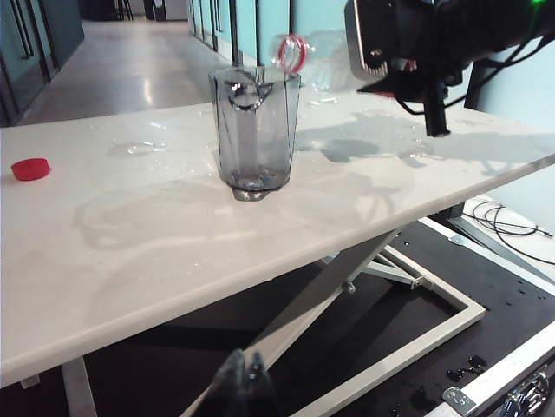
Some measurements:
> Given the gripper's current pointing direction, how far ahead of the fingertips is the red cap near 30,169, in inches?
~12 in
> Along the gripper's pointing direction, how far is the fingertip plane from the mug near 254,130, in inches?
~10 in
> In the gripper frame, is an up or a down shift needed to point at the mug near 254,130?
Down
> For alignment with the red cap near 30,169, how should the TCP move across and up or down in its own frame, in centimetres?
Left 25 cm / down 8 cm
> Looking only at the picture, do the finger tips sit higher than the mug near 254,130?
No
